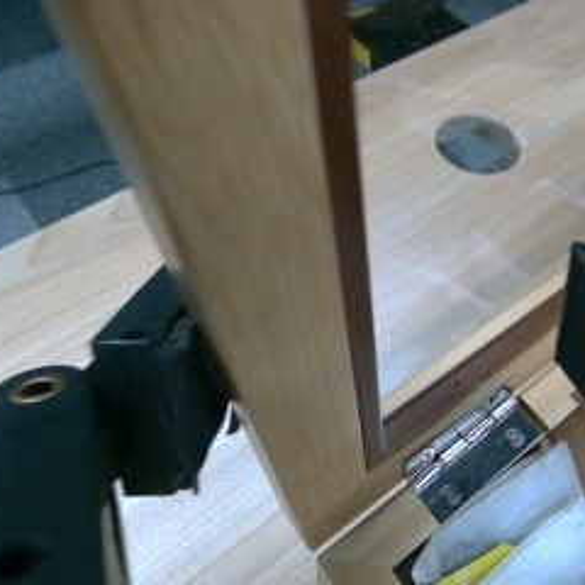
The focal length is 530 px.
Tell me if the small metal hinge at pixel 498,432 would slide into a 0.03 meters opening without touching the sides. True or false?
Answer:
true
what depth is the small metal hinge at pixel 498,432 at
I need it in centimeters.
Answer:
It's about 13.8 centimeters away.
